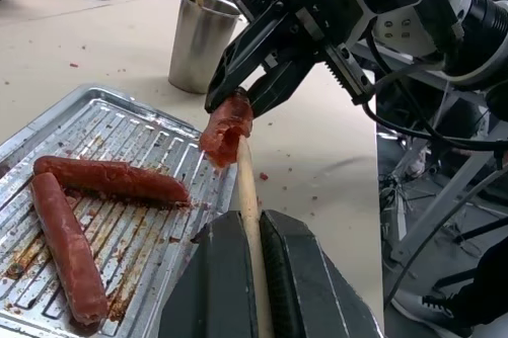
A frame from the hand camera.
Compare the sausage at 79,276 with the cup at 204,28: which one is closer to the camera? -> The sausage.
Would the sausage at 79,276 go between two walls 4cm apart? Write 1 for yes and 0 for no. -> 1
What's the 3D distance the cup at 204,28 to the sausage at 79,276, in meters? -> About 0.291m.
